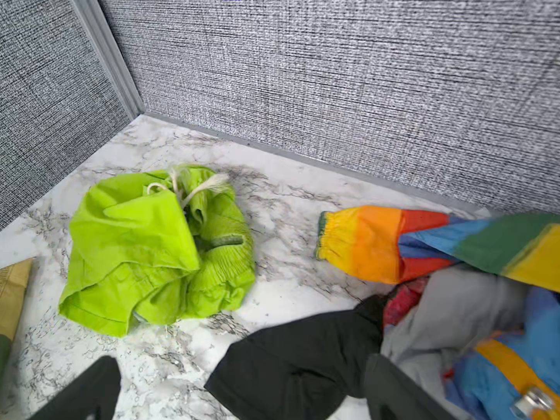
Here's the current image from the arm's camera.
**Question:** Would the green cloth at pixel [159, 262] mostly fit inside a crop of the image's left half?
**Answer:** Yes.

**Question:** If you faced the camera, which of your ears, left or right, would be farther from the green cloth at pixel [159, 262]?
**Answer:** Left.

